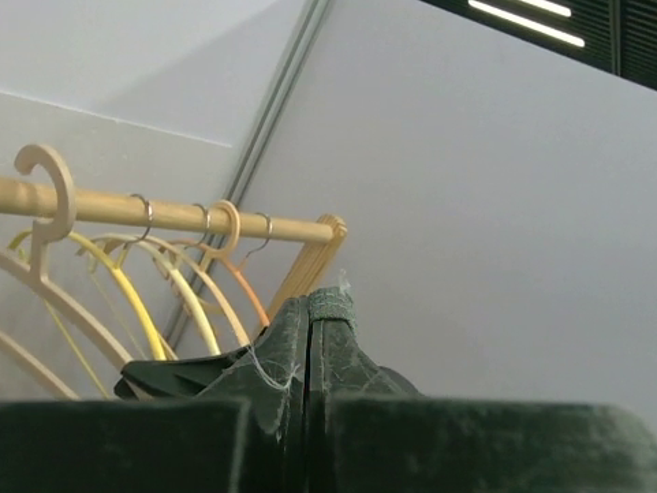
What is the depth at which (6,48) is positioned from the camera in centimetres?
56.9

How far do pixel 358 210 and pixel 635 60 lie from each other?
404.8 centimetres

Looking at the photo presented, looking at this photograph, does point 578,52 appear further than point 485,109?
Yes

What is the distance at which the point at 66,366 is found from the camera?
35.89 inches

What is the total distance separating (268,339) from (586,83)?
789 mm

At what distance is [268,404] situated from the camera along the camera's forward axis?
0.256ft

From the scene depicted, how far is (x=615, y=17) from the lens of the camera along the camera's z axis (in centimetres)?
350.1

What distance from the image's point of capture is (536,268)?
0.796 metres

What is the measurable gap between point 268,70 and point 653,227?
641 mm

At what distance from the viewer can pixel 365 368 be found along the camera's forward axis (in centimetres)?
9.5

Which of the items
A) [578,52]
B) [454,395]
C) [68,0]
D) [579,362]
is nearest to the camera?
[68,0]

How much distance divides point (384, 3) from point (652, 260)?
56.5 cm

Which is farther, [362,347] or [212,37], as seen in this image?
[362,347]

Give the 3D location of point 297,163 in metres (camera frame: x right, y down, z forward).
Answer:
(-0.057, -0.150, 0.968)

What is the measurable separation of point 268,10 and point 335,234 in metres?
0.388

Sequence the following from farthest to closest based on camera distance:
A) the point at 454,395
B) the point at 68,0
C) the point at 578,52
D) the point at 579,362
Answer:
the point at 578,52, the point at 454,395, the point at 579,362, the point at 68,0

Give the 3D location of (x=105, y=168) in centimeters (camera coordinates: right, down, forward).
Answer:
(-31.9, -11.2, 75.7)

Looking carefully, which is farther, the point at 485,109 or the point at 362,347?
the point at 362,347

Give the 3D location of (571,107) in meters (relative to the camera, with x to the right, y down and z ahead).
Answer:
(0.346, -0.199, 0.769)

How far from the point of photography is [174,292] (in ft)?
3.223

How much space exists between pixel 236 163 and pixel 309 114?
0.535 ft

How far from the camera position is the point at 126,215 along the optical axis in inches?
19.20

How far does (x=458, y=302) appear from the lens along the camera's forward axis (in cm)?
84.8
